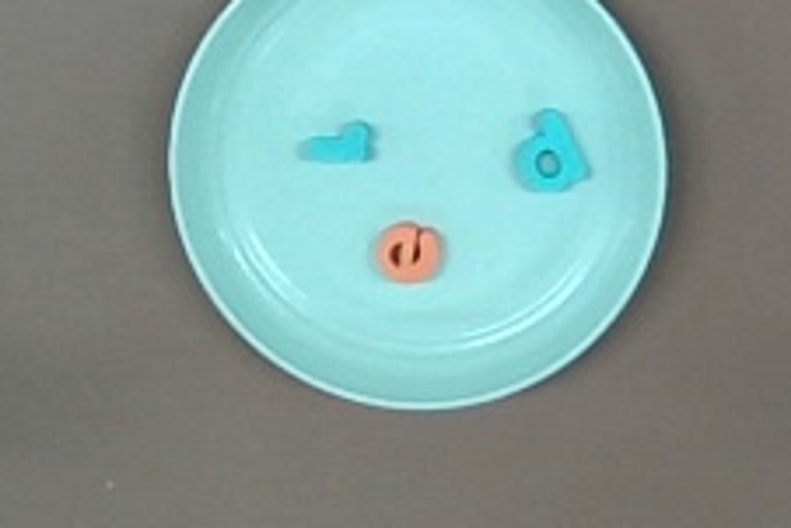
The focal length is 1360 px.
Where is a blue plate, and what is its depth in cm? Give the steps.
Location: (414, 127)
Edge pixels: (169, 166), (666, 166)
Apparent size = 666 - 169 = 497 px
True size ≈ 19.9 cm
Depth = focal length · true size / apparent size = 1360 · 19.9 / 497 = 54.5 cm
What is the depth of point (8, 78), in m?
0.564
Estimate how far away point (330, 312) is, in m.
0.569
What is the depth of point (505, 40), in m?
0.549
